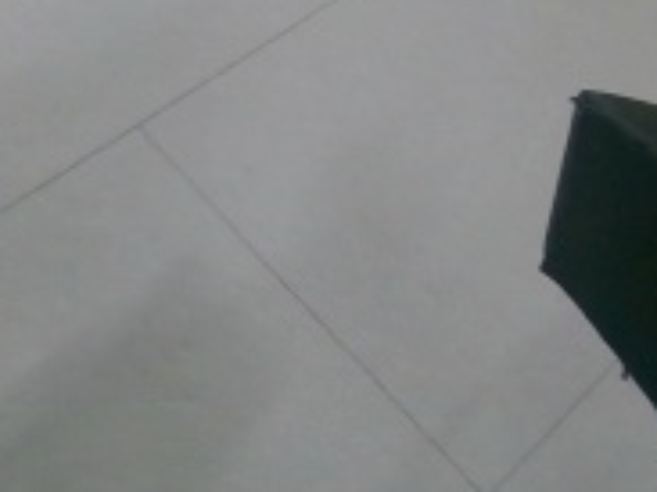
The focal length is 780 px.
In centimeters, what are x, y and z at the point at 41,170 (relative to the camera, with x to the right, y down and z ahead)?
(-5.6, -1.5, 14.6)

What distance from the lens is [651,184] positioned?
89 millimetres

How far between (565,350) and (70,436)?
0.291ft

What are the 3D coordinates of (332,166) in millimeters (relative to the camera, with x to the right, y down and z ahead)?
(0, -16, 158)

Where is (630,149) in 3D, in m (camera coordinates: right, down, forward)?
(0.033, -0.011, 0.092)

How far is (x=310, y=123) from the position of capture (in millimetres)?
162

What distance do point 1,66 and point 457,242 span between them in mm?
100

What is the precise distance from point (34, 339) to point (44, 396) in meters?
0.011

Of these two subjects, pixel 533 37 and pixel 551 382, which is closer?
pixel 551 382

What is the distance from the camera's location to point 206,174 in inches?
6.00

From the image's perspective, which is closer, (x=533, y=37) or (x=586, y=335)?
(x=586, y=335)

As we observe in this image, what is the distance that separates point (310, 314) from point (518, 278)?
0.041 m

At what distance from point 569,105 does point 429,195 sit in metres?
0.040

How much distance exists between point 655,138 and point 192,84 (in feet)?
0.322

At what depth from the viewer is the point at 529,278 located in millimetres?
154

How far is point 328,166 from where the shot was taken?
0.519 ft

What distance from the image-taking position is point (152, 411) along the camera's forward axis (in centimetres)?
13.0

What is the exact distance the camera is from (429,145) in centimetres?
16.5

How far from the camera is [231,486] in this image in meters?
0.128

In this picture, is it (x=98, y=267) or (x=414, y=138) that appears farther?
(x=414, y=138)

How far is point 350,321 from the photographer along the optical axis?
14.4cm
